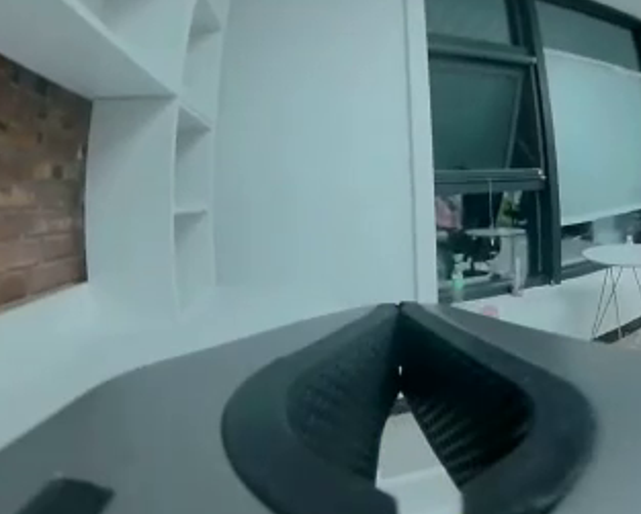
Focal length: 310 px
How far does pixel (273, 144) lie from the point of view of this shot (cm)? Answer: 115
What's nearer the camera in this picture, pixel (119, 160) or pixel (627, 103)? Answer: pixel (119, 160)
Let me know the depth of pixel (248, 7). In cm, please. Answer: 103
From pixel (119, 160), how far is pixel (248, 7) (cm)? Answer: 91
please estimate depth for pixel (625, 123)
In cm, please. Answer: 146
